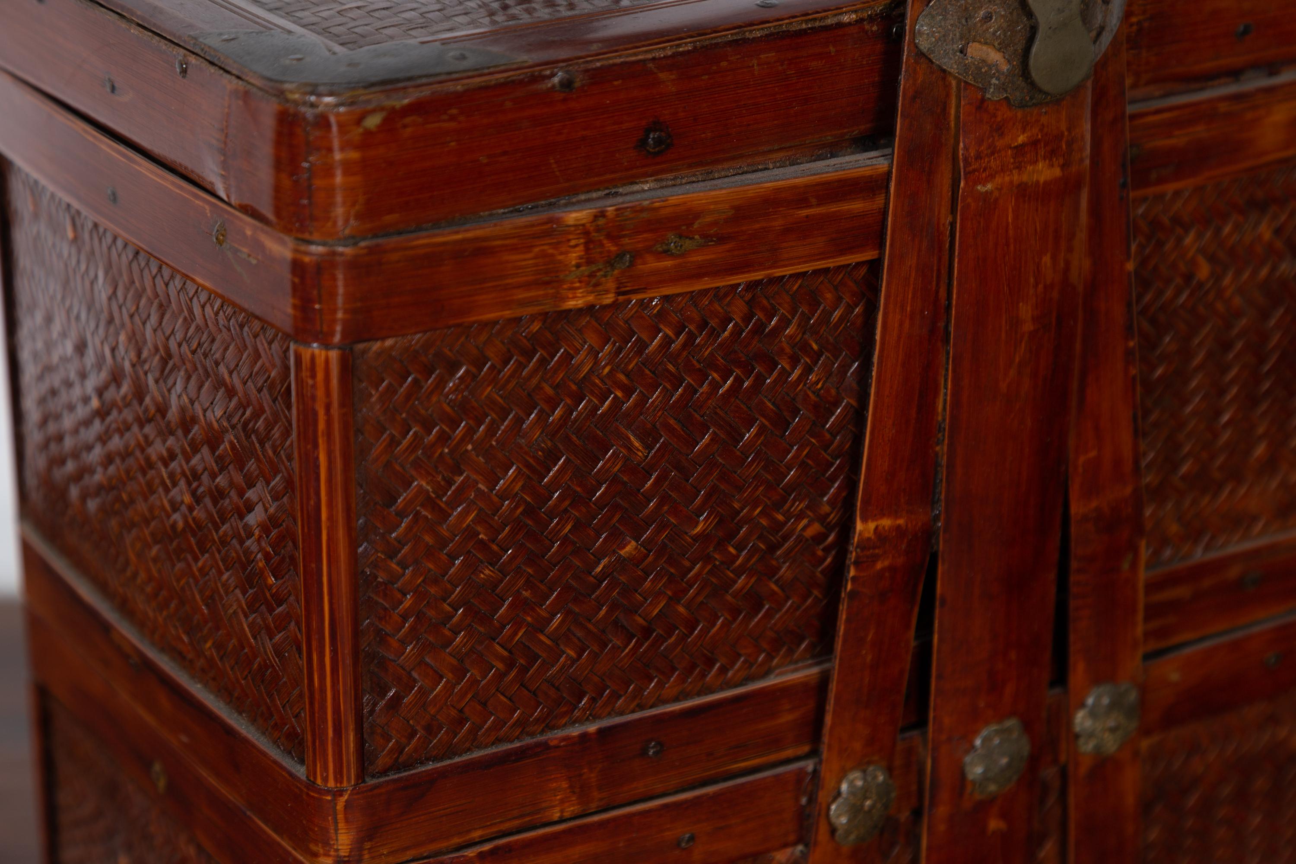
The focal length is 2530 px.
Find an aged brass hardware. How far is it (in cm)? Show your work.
Location: (861, 805)
Edges: (840, 843), (881, 767)
Apparent span = sqrt((881 - 840)^2 + (843 - 767)^2) = 86 px
Actual span ≈ 2.5 cm
Depth = focal length * actual span / apparent span = 2530 * 2.5 / 86 = 73.5 cm
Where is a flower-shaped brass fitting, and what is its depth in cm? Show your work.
Location: (997, 758)
Edges: (975, 794), (1020, 720)
Apparent span = sqrt((1020 - 975)^2 + (794 - 720)^2) = 87 px
Actual span ≈ 2.5 cm
Depth = focal length * actual span / apparent span = 2530 * 2.5 / 87 = 72.7 cm
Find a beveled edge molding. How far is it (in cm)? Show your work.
Location: (329, 563)
Edges: (322, 350), (337, 785)
Apparent span = sqrt((337 - 322)^2 + (785 - 350)^2) = 435 px
Actual span ≈ 10.8 cm
Depth = focal length * actual span / apparent span = 2530 * 10.8 / 435 = 62.8 cm
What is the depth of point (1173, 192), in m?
0.724
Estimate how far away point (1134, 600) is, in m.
0.745
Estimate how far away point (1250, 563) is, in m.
0.785
